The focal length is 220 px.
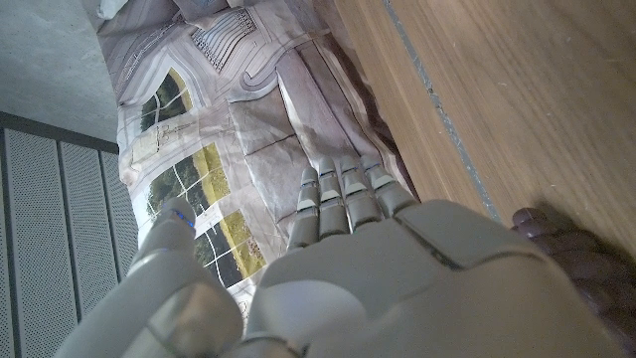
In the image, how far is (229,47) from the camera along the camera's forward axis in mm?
650

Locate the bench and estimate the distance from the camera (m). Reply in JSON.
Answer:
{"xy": [498, 89], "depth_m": 0.189}

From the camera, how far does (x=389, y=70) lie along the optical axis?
416 mm

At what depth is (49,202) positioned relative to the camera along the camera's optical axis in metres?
1.016

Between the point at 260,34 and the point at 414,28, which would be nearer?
the point at 414,28

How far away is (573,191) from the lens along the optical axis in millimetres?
157

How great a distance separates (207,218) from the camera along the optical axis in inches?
22.49

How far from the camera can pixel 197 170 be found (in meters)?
0.585

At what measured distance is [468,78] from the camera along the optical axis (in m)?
0.218

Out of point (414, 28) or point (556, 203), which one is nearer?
point (556, 203)

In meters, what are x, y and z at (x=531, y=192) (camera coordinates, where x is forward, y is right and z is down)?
(0.194, 0.190, 0.007)

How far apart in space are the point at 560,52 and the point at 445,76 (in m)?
0.127

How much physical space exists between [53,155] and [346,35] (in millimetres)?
1468

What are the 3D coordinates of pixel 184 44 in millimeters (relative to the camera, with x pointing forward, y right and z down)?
(695, -402, -402)

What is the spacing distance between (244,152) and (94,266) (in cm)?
110.0

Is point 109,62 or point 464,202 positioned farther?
point 109,62

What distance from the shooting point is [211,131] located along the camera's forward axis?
2.027ft

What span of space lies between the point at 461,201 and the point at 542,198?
0.143 m
